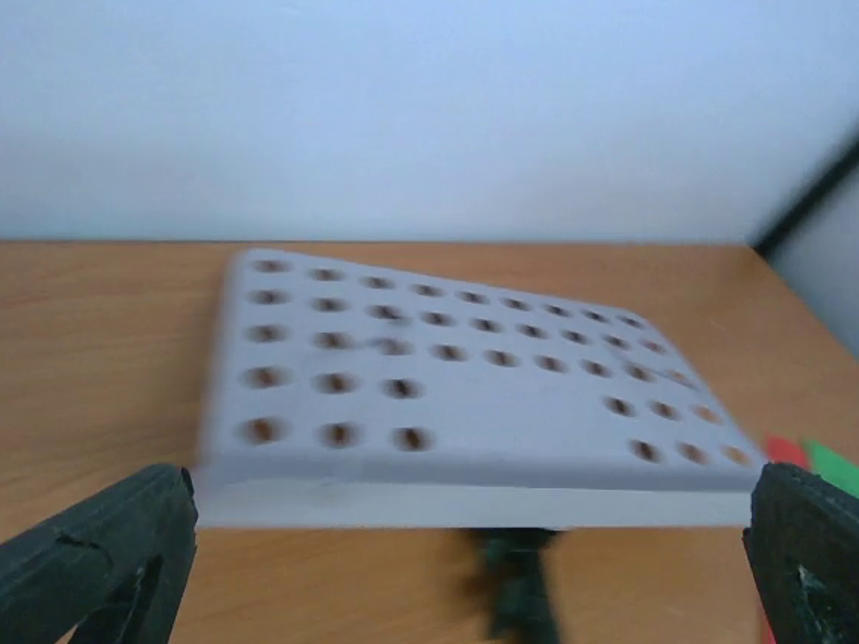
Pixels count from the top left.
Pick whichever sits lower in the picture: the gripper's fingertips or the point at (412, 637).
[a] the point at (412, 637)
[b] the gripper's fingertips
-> a
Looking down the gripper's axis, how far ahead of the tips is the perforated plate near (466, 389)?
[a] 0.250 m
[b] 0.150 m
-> a
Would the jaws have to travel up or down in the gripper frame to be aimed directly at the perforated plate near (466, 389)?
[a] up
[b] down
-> b
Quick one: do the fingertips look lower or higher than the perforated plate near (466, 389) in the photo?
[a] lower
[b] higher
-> a
